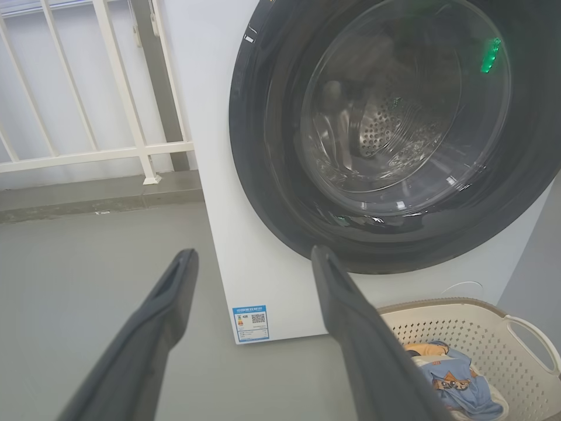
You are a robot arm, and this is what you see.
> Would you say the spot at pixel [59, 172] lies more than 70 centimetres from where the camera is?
Yes
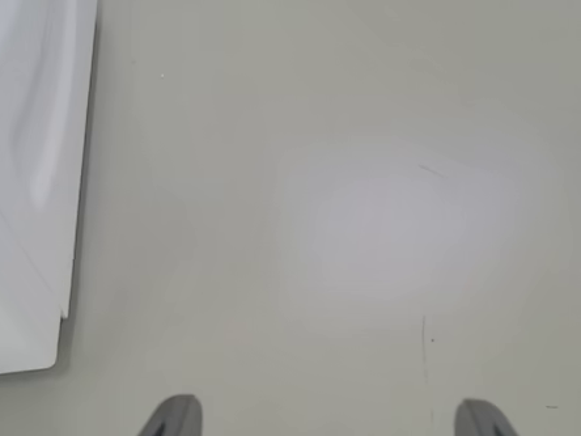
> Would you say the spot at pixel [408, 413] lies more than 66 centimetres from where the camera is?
No
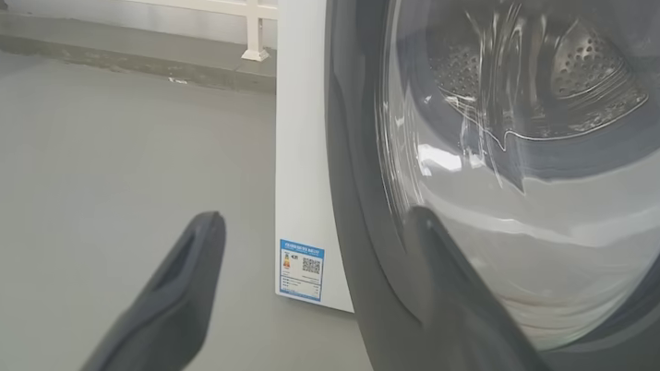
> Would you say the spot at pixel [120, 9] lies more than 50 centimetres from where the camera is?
Yes
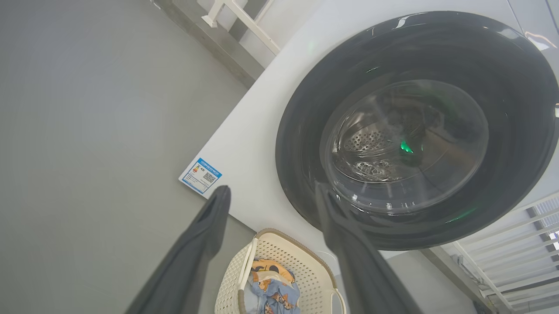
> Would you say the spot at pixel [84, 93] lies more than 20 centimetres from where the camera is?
Yes
